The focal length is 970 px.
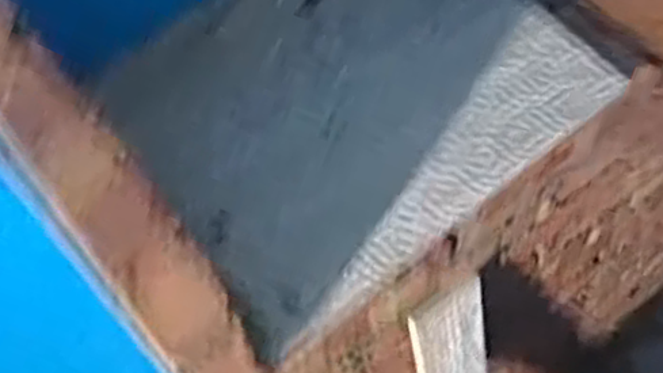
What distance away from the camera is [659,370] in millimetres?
1485

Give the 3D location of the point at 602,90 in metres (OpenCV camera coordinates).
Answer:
(0.216, -0.077, 0.765)

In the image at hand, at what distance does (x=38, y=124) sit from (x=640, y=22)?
1.678 feet

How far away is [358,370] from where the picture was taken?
0.780m

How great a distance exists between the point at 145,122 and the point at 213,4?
132 millimetres

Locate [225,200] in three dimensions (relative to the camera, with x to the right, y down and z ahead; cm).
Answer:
(-7.9, 1.0, 73.6)

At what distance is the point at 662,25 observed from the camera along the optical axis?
798 mm

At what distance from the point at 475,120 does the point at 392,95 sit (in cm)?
7.3

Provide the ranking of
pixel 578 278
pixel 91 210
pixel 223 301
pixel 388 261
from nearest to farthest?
pixel 91 210 < pixel 223 301 < pixel 388 261 < pixel 578 278

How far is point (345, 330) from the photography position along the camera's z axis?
2.328 ft

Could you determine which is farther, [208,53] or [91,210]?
[208,53]

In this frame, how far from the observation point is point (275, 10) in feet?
2.657

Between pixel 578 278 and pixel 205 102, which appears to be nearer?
pixel 205 102

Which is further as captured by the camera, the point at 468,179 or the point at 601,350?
the point at 601,350

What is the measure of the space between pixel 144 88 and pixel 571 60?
0.341 metres

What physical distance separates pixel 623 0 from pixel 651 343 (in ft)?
2.762

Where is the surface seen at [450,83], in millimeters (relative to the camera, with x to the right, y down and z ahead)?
(97, -83, 787)

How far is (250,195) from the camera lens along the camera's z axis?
0.743 metres

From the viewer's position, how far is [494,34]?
31.19 inches

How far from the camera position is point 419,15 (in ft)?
2.627

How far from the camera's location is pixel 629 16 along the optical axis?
0.802 metres

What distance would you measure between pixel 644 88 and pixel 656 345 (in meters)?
0.823

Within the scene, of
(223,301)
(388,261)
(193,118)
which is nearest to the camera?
(223,301)
